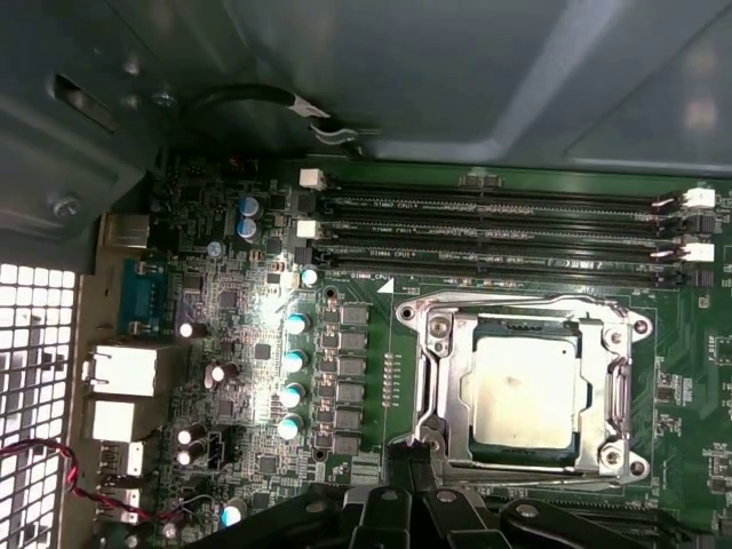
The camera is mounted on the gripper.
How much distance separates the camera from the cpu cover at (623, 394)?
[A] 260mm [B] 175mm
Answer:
B
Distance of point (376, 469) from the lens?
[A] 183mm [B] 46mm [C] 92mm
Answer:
A
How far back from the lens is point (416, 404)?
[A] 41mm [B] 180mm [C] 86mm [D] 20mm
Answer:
B
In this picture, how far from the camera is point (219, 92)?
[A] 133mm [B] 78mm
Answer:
A
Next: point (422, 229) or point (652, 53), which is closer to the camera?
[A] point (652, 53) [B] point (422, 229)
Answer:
A
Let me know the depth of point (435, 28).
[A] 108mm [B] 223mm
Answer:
A
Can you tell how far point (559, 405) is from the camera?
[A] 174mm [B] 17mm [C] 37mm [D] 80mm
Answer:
A
